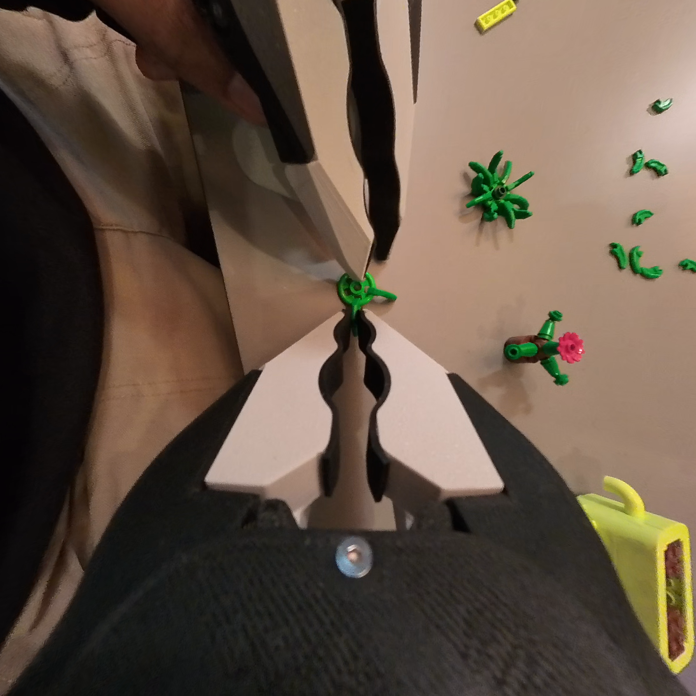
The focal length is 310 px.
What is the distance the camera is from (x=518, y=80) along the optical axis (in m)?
0.192

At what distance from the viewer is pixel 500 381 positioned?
18.1 cm

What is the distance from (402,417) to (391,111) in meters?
0.114

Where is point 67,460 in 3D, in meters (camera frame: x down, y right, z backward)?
(0.048, -0.121, -0.140)

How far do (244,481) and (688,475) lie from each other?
30.1 cm

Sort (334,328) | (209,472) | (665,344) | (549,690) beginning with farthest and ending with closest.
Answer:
(665,344)
(334,328)
(209,472)
(549,690)

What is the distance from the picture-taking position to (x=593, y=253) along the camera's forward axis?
20.1 centimetres

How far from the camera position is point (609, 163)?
0.682 ft

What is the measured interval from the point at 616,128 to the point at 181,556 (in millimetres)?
327

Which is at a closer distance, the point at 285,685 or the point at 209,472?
the point at 285,685

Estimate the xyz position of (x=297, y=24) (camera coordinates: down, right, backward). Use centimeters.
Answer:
(-8.2, -1.3, -7.7)

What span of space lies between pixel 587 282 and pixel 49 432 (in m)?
0.297

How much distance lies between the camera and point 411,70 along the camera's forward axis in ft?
0.392

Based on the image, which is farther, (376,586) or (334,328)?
(334,328)

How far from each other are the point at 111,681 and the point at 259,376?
0.205 feet

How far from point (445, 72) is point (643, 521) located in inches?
10.50

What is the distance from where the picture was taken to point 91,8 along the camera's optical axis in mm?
121

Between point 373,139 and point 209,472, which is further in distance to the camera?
point 373,139

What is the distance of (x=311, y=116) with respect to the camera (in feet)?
0.292

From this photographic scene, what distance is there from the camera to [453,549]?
5.1cm

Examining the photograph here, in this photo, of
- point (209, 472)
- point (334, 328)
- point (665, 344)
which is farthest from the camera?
point (665, 344)

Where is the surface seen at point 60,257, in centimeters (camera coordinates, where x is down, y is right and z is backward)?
(-4.0, -12.5, -13.8)

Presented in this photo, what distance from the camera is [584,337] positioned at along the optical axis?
0.197m
